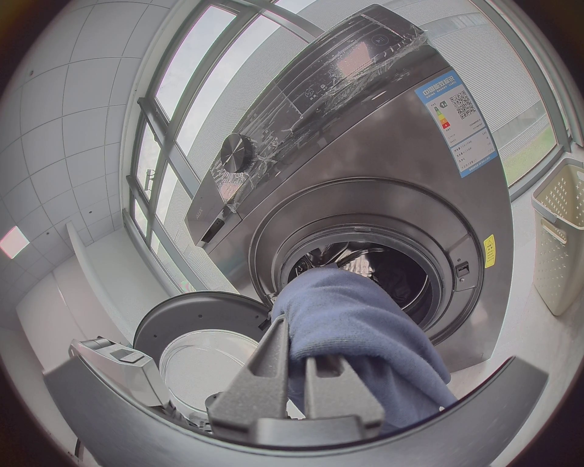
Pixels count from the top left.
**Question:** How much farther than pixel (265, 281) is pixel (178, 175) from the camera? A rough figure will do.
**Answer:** about 90 centimeters

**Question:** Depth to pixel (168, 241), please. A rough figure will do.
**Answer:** about 222 centimeters

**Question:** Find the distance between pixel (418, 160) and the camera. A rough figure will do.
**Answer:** about 13 centimeters

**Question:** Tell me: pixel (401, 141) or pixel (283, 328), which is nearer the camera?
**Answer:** pixel (283, 328)

